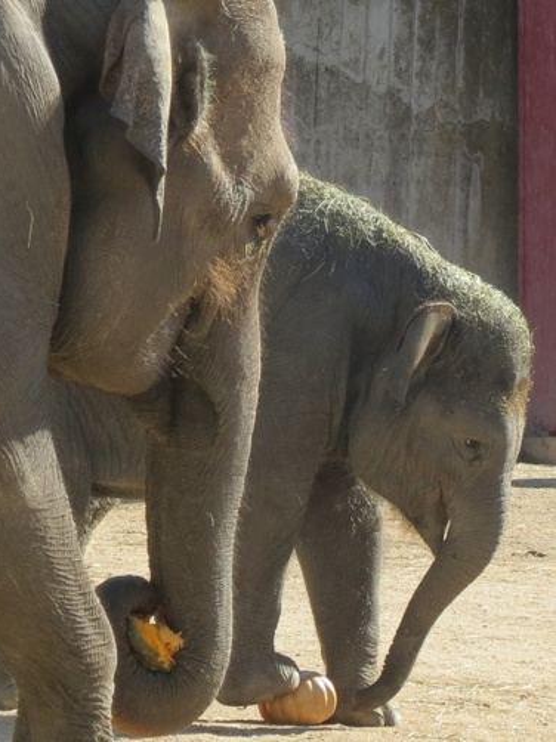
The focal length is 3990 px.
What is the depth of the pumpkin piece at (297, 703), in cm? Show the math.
Endpoints: (259, 705), (337, 705)
True size ≈ 24.4 cm
Apparent size = 337 − 259 = 78 px
Depth = focal length × true size / apparent size = 3990 × 24.4 / 78 = 1248.2 cm
